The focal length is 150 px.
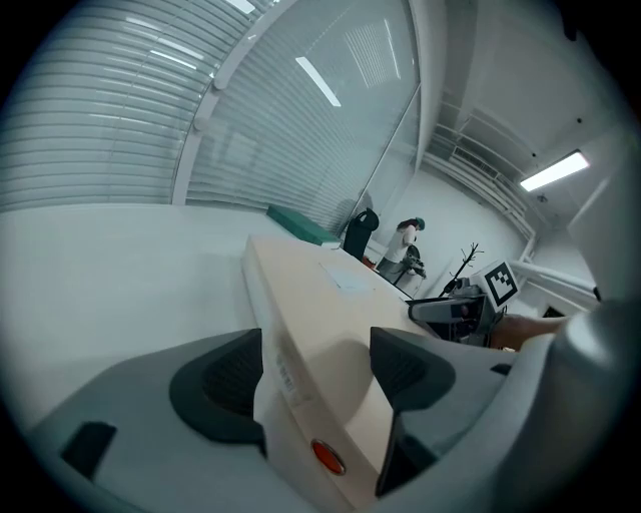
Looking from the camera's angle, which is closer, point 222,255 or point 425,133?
point 222,255

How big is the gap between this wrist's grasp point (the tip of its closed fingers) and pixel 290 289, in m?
0.046

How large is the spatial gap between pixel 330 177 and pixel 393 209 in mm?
2646

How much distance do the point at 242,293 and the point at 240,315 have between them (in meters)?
0.036

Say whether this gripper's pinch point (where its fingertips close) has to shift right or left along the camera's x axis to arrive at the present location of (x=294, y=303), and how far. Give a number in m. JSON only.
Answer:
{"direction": "left", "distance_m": 0.029}

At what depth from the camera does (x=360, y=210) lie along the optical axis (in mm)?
1322

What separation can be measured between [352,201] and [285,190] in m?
0.664

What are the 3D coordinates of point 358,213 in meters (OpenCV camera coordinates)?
(0.349, -0.385, 1.331)

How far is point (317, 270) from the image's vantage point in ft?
0.488

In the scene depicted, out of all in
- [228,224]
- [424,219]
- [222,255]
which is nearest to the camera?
[222,255]

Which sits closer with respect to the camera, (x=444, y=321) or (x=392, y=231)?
(x=444, y=321)

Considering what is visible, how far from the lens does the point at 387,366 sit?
65mm

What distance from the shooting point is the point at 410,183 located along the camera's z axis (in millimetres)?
2718

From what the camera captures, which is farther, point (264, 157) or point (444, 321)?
point (264, 157)

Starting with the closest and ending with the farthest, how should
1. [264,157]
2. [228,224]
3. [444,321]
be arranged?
[444,321] → [228,224] → [264,157]

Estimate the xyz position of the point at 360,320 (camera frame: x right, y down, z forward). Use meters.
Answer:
(0.033, 0.052, 0.115)

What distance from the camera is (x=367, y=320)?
0.118 m

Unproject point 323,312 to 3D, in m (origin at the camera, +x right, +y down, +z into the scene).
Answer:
(0.002, 0.042, 0.108)

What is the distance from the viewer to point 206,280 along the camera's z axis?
6.67 inches

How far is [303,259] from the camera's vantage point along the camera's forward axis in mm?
155

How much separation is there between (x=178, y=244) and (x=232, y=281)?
0.113 metres

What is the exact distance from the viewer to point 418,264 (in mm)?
2371

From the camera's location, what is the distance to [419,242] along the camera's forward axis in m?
2.725

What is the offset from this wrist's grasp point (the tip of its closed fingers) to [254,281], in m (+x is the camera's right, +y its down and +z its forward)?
(-0.081, -0.025, 0.052)

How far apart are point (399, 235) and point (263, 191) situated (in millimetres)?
2135

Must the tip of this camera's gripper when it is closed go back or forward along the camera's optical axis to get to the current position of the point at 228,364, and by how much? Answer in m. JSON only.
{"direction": "back", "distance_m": 0.059}

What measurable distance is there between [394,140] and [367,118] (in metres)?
0.593
